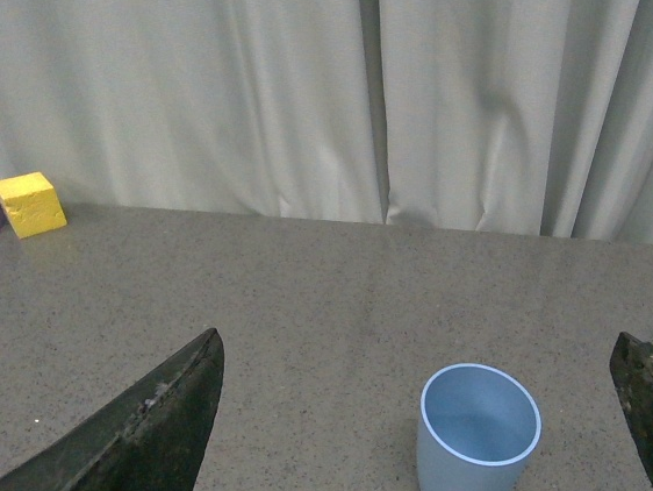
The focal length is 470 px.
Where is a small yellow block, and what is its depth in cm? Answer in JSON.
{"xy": [30, 204], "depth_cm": 61.0}
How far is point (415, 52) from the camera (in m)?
0.556
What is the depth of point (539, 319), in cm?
54.4
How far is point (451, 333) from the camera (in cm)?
51.4
